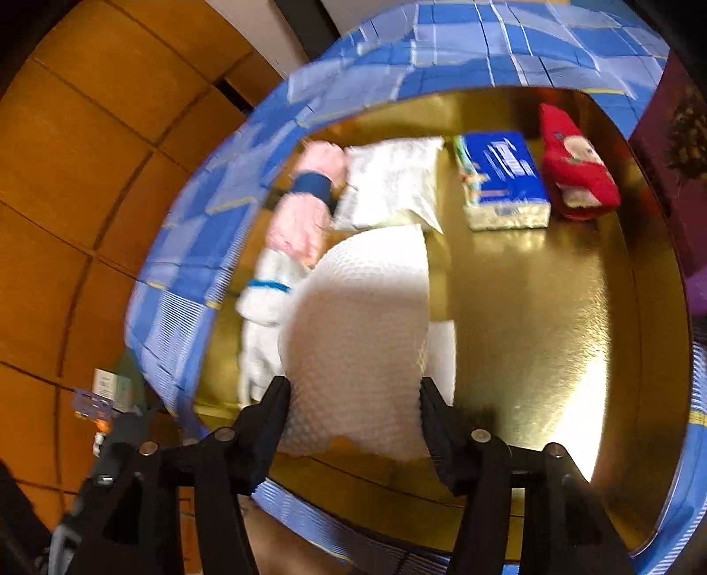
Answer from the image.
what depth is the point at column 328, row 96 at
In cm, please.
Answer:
35 cm
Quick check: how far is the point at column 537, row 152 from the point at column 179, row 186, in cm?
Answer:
95 cm
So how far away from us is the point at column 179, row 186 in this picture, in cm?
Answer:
71 cm
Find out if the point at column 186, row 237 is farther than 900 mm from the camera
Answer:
No
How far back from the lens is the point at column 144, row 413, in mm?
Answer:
342 mm
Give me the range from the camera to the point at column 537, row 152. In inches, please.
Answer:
6 in
